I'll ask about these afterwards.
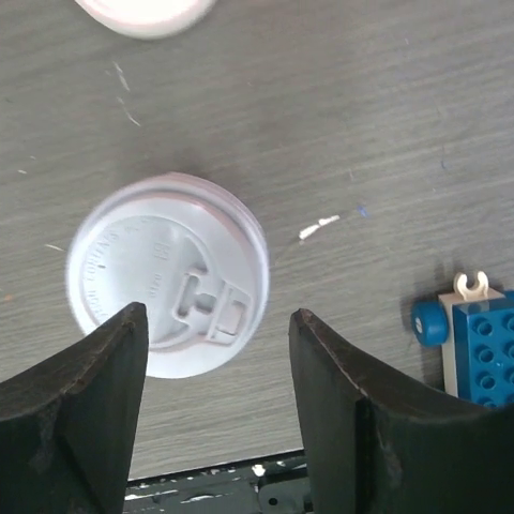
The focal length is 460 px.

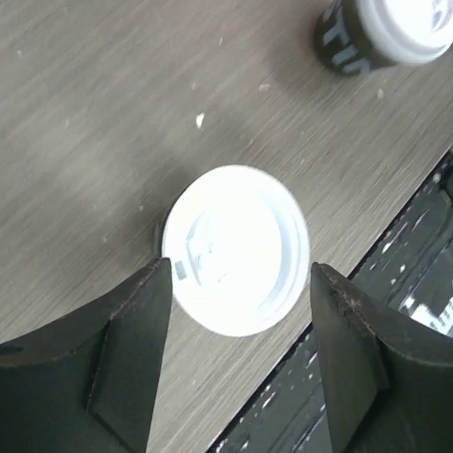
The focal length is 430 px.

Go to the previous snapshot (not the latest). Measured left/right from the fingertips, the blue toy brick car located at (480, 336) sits 141 mm right.
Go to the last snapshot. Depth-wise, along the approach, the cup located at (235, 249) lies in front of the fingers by 55 mm.
